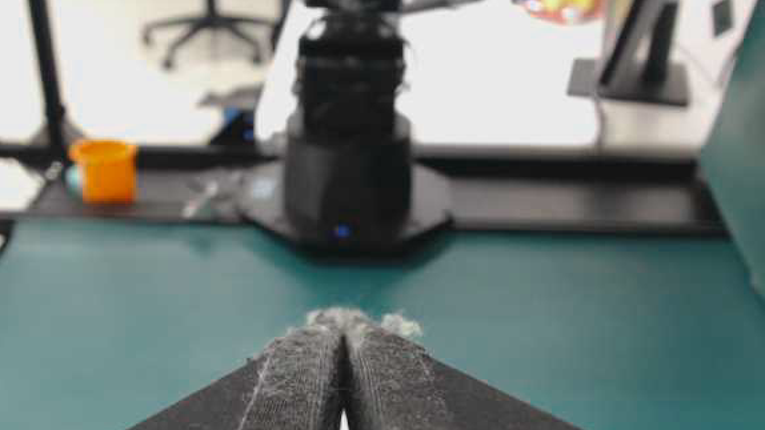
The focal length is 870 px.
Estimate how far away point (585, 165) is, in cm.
92.9
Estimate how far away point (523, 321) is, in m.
0.69
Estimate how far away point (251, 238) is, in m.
0.80
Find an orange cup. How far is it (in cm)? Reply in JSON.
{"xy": [108, 169], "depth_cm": 83.0}
